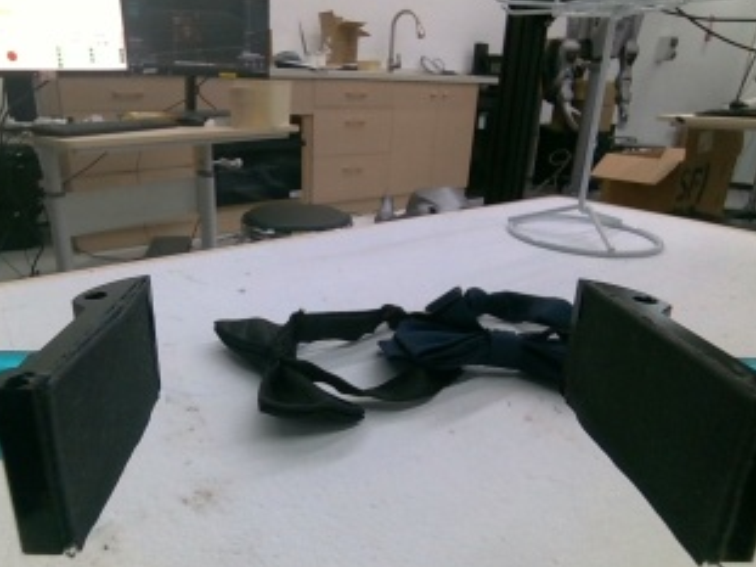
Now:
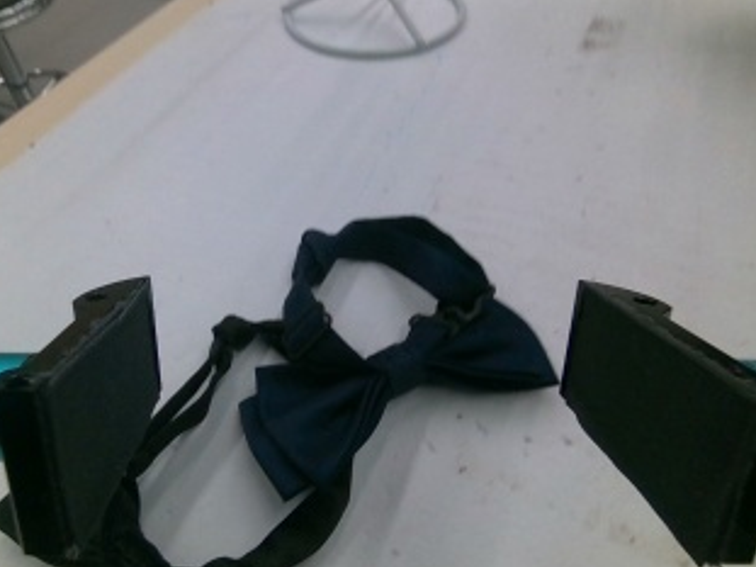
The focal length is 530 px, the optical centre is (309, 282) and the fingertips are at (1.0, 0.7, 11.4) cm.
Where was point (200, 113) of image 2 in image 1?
[424, 248]
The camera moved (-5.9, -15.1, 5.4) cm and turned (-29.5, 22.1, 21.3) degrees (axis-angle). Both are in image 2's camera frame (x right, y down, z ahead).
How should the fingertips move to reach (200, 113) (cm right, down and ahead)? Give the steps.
Match in image 1: (424, 248)
Lens distortion: small
With the camera's turn undone = (424, 248) rotated by (29.5, -22.1, -21.3) degrees = (135, -69)
Disparity in y = -69 - 113 = -182 px
Pixels from centre = -69 - 282 = -351 px
Depth = (focal length * move down - pixels from centre * move ahead) / disparity = (530 * (-15.1) - (-351) * 5.4) / (-182) = (-8003 - (-1895.4)) / (-182) = -6107.6 / (-182) = 33.6 cm
Right of the camera = (x - centre x) * depth / focal length = (200 - 309) * 33.6 / 530 = -6.9 cm
Down from the camera = (y - centre y) * depth / focal length = (113 - 282) * 33.6 / 530 = -10.7 cm
Offset = (right, down, depth) - fingertips = (-6.9, -10.7, 33.6) - (1.0, 0.7, 11.4) = (-7.9, -11.4, 22.2) cm
Between the fingers? no
